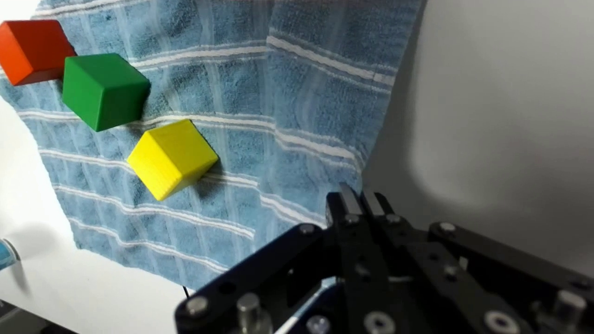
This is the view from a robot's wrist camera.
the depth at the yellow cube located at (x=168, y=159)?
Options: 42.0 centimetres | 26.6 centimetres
26.6 centimetres
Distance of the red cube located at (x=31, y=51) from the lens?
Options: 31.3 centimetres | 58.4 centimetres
31.3 centimetres
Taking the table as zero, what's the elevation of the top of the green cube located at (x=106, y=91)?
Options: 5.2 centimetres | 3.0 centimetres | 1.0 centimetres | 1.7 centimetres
5.2 centimetres
